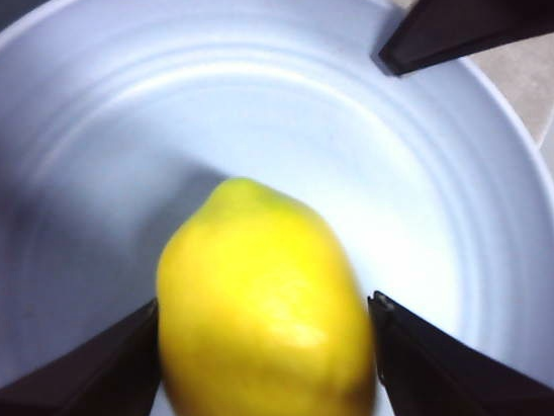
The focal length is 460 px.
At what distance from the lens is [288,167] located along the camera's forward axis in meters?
0.179

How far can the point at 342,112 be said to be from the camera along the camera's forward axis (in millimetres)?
188

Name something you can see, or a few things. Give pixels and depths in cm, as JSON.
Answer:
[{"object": "lemon", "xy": [264, 321], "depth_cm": 9.8}]

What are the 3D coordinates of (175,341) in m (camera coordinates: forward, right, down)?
(0.106, -0.023, 0.031)

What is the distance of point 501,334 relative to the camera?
0.560 feet

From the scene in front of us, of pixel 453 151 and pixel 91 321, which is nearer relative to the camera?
pixel 91 321

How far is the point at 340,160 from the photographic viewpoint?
18.3 centimetres

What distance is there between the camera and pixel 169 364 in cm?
10.8

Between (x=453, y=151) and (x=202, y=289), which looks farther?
(x=453, y=151)

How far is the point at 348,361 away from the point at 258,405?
2.2 centimetres

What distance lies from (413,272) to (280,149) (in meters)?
0.070

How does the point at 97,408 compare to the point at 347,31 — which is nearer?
the point at 97,408

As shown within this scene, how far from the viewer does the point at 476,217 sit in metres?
0.179

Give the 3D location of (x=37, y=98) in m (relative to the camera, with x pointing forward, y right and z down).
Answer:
(0.161, -0.084, -0.038)

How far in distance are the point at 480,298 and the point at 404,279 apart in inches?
1.15

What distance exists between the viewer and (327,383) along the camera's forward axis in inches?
3.82

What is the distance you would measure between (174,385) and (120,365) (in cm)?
1.9

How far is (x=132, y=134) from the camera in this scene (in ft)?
0.575
